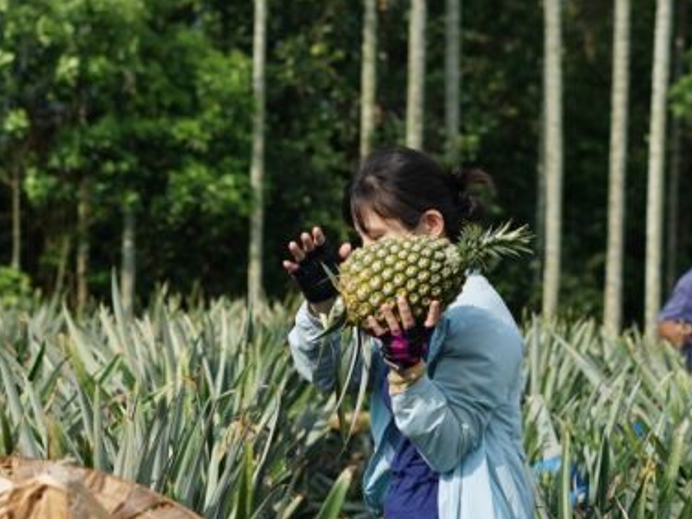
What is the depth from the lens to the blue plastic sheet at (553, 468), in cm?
316.3
